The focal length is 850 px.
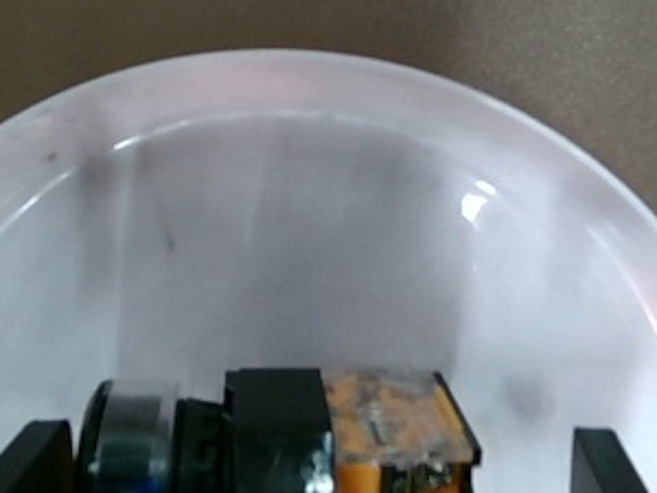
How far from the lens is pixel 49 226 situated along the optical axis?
16.7 cm

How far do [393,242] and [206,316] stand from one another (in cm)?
4.0

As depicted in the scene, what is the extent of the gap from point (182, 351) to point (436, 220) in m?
0.06

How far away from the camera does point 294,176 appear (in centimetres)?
16.4

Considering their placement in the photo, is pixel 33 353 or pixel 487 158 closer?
pixel 487 158

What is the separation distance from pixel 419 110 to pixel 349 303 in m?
0.04

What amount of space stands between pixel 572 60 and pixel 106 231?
0.318ft

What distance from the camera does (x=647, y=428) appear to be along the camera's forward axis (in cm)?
17.0

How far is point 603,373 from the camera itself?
0.17m

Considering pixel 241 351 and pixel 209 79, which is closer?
pixel 209 79

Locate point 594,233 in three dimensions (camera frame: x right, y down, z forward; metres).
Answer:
(0.050, -0.003, 0.158)

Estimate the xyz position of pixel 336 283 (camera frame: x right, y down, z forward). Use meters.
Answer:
(0.002, 0.007, 0.171)

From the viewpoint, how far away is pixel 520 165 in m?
0.15

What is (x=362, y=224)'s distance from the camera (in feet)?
0.55

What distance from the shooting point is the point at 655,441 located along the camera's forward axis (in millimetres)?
171

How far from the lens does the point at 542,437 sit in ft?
0.58

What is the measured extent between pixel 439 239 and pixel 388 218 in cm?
1.1

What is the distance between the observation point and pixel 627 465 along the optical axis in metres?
0.14

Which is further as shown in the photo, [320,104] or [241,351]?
[241,351]

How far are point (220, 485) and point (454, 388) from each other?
51mm

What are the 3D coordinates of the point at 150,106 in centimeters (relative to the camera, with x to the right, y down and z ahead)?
(-3.2, -2.6, 15.5)
